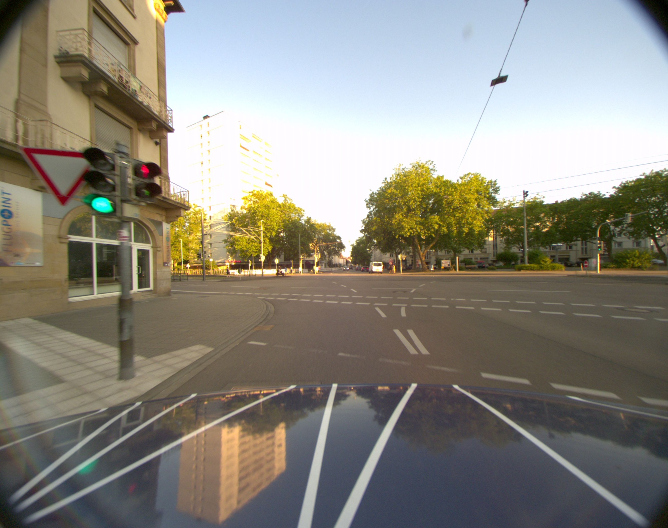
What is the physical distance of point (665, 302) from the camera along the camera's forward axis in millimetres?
8026

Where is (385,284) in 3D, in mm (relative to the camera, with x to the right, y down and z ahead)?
(3728, 1308, 17478)

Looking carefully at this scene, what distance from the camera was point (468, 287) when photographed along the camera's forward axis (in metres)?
13.8

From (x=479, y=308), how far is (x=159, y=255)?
14.2 metres

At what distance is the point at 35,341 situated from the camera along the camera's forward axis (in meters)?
5.12

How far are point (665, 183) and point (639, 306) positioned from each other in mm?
61866

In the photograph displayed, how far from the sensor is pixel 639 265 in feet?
93.9

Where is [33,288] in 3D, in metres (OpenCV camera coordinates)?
(-8.72, 0.62, 6.78)

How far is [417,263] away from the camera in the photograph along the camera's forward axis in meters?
47.2

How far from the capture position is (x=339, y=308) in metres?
9.11

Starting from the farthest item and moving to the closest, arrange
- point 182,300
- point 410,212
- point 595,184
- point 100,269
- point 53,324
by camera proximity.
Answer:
point 410,212
point 595,184
point 100,269
point 182,300
point 53,324

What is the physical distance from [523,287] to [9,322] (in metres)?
20.4

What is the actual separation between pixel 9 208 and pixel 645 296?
842 inches

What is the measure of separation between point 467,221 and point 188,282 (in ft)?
132

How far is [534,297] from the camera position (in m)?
9.92

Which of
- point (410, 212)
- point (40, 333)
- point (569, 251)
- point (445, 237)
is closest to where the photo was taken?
point (40, 333)

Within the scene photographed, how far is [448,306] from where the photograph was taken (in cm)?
859

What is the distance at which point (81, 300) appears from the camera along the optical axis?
8167mm

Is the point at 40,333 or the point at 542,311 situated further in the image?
the point at 542,311

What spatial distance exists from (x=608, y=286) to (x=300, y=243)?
1893 inches

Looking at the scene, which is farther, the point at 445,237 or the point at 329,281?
the point at 445,237

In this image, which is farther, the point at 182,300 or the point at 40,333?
the point at 182,300

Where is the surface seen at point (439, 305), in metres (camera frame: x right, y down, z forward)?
(3.93, 1.45, 8.82)
